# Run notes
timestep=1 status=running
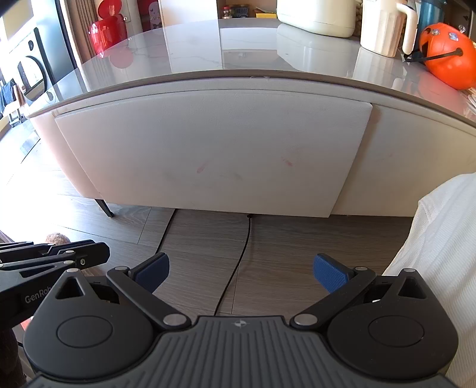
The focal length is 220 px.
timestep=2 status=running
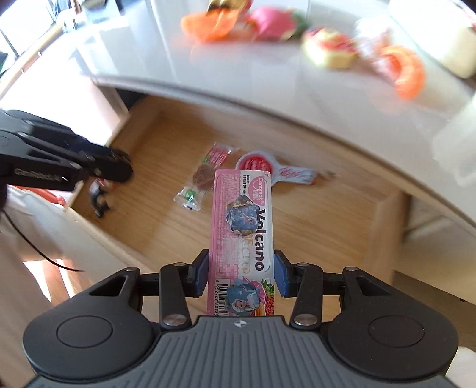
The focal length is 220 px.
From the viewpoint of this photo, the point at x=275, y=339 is 4.9 cm away.
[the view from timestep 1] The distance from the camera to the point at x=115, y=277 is 7.6 cm.
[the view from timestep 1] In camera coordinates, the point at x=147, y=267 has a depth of 9.8 cm.
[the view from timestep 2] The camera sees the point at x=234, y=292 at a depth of 12.1 cm.
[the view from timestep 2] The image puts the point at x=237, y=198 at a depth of 14.4 cm.
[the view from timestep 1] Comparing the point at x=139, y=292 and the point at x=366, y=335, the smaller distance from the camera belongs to the point at x=366, y=335.
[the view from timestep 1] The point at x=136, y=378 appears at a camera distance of 3.4 cm.
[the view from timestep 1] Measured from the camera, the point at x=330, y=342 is 4.5 cm away.
